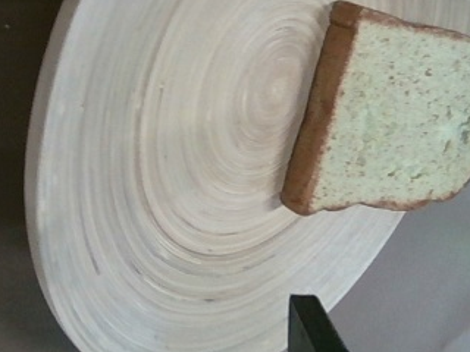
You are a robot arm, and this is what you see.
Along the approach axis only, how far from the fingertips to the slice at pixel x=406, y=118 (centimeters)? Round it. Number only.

16

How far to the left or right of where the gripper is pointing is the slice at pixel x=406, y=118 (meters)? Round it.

right by 0.15

